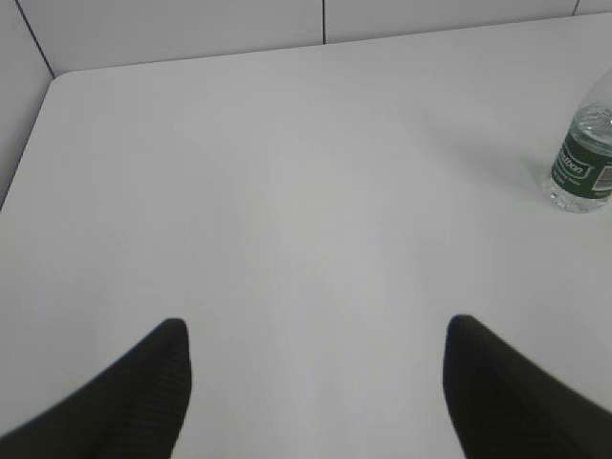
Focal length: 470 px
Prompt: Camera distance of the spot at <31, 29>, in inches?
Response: Depth: 24.7in.

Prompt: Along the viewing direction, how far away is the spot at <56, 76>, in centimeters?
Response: Roughly 67.8cm.

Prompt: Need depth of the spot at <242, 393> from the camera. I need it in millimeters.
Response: That's 357mm.

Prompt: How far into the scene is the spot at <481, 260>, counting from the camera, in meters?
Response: Close to 0.427m.

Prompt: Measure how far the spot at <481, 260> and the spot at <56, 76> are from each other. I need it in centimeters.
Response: 62.0cm

